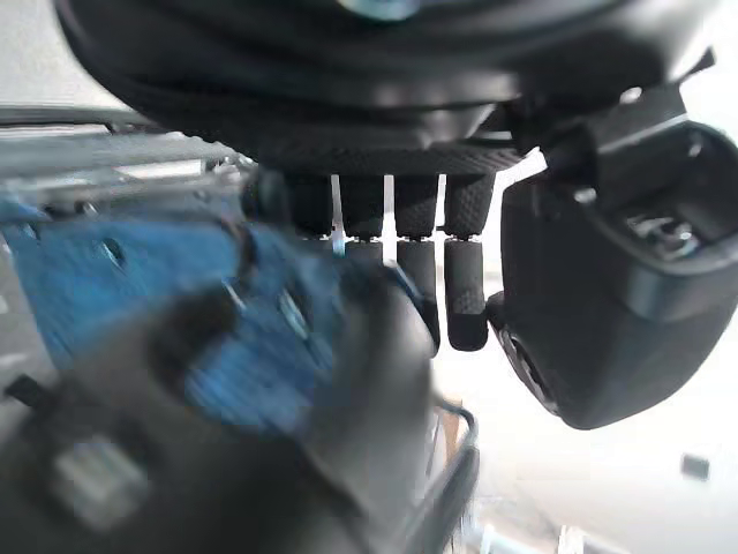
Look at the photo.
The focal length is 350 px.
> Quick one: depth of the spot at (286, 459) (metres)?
About 0.084 metres from the camera.
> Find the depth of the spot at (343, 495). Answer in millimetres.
About 88 millimetres from the camera.
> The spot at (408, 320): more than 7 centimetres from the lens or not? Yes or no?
yes
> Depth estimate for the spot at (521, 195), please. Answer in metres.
Roughly 0.066 metres.
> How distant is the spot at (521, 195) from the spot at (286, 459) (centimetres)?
It's about 7.8 centimetres.
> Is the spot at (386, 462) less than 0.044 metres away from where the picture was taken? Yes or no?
no
